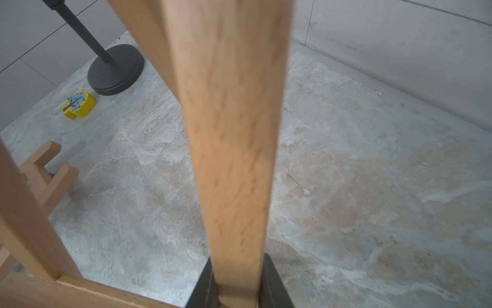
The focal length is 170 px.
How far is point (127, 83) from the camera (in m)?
0.343
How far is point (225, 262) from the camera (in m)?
0.060
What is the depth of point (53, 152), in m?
0.283
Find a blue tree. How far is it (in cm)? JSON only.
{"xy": [78, 105], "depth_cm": 33.1}
